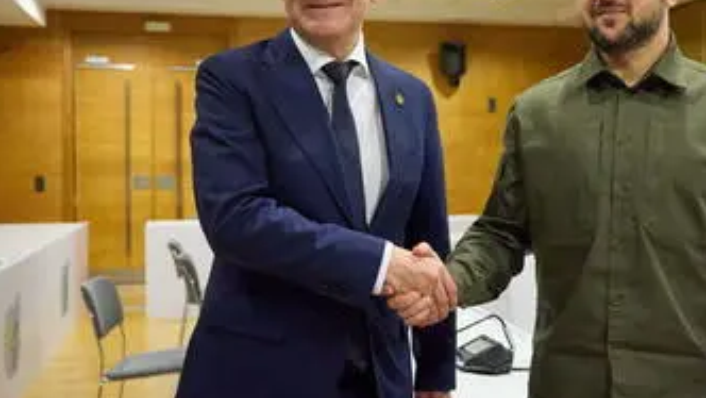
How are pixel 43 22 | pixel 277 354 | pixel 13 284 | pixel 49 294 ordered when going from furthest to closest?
pixel 43 22, pixel 49 294, pixel 13 284, pixel 277 354

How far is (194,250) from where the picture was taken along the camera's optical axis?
814 cm

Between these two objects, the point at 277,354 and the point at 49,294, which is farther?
the point at 49,294

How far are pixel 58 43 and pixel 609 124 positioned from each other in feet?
32.5

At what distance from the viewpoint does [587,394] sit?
5.50 feet

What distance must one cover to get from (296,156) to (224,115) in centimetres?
13

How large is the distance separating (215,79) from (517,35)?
1030 cm

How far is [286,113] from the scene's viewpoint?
5.16ft

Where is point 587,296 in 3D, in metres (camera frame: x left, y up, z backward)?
(-0.43, -0.18, -1.71)

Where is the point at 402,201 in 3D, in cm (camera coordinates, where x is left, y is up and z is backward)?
(-9, 0, -166)

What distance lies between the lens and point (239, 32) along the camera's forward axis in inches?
430

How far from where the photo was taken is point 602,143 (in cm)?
172

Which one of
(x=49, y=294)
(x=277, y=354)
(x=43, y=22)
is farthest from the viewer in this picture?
(x=43, y=22)

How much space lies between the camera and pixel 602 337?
169 cm

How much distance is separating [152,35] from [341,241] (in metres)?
9.91

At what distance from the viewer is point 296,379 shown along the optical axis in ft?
5.07

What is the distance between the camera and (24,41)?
35.2 ft

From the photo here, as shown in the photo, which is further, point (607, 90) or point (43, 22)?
point (43, 22)

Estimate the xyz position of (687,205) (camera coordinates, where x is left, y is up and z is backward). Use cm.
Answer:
(-60, -1, -166)

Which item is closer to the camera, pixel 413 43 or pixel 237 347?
pixel 237 347

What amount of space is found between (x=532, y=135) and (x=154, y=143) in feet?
31.2

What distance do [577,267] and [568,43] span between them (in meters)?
10.4

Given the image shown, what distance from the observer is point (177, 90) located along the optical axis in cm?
1101
